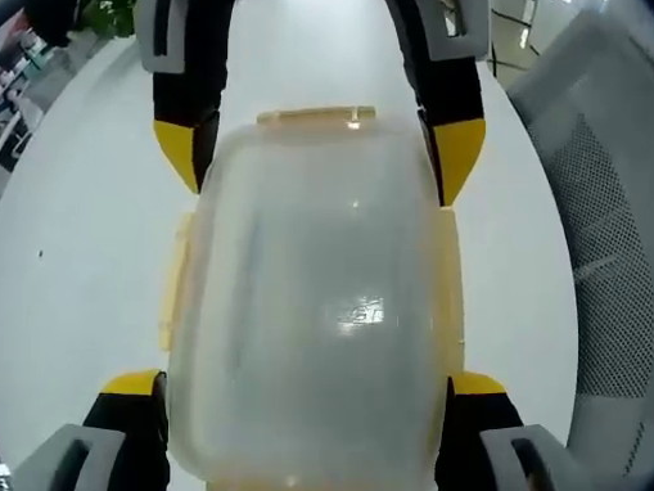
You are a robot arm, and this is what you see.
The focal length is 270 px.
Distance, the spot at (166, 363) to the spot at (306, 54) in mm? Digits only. 357
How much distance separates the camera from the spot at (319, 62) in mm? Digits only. 266
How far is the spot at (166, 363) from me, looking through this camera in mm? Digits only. 165
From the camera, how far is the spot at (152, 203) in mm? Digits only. 220
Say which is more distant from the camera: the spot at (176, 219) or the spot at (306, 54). spot at (306, 54)
